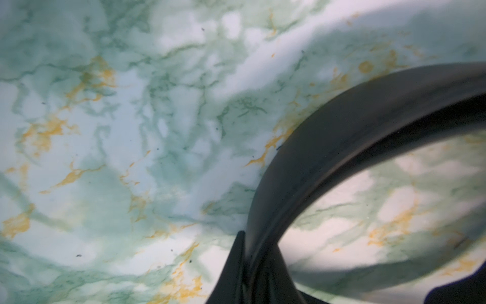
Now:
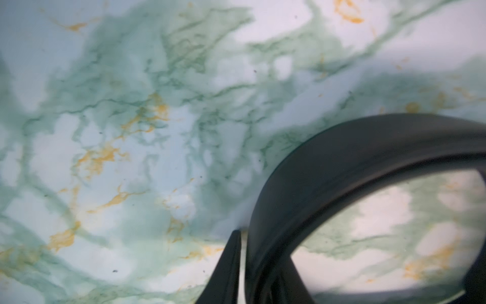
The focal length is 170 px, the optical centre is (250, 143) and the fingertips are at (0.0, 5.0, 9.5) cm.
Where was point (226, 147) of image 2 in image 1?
[180, 115]
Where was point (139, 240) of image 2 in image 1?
[100, 220]
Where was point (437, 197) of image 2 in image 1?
[395, 162]
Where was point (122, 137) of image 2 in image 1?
[67, 107]
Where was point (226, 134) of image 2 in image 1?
[179, 101]
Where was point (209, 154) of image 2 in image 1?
[164, 123]
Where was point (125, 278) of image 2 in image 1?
[90, 262]
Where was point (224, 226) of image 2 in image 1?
[187, 201]
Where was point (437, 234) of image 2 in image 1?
[397, 199]
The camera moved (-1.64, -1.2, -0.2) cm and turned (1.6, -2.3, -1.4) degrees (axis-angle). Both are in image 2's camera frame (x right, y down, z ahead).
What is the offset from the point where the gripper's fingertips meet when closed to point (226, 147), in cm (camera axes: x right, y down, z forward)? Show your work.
Match in image 1: (180, 115)
Lens distortion: small
Corrected for the turn = (180, 115) rotated by (-1.6, 2.3, 1.4) degrees = (189, 119)
Disparity in x = 189 - 226 = -37 px
Pixels from centre = 189 - 250 = -61 px
Depth = (focal length · move right - pixels from centre · move ahead) / disparity = (170 · (-1.64) - (-61) · (-0.2)) / (-37) = (-278.8 - 12.2) / (-37) = -291 / (-37) = 7.9 cm
Right of the camera = (x - centre x) · depth / focal length = (226 - 250) · 7.9 / 170 = -1.1 cm
Down from the camera = (y - centre y) · depth / focal length = (147 - 143) · 7.9 / 170 = 0.2 cm
From the fingertips = (right, down, depth) - fingertips = (-1.1, 0.2, 7.9) - (0.0, 5.0, 9.5) = (-1.1, -4.8, -1.6) cm
Would the fingertips close on that exact spot? no
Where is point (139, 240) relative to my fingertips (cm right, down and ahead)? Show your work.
Match in image 1: (100, 220)
Lens distortion: small
Corrected for the turn = (100, 220) rotated by (-1.6, 2.3, 1.4) degrees = (108, 220)
Disparity in x = 108 - 139 = -31 px
Pixels from centre = 108 - 250 = -142 px
Depth = (focal length · move right - pixels from centre · move ahead) / disparity = (170 · (-1.64) - (-142) · (-0.2)) / (-31) = (-278.8 - 28.4) / (-31) = -307.2 / (-31) = 9.9 cm
Right of the camera ≈ -6.5 cm
Down from the camera ≈ 5.3 cm
From the fingertips = (right, down, depth) - fingertips = (-6.5, 5.3, 9.9) - (0.0, 5.0, 9.5) = (-6.5, 0.3, 0.4) cm
Would the fingertips close on that exact spot? no
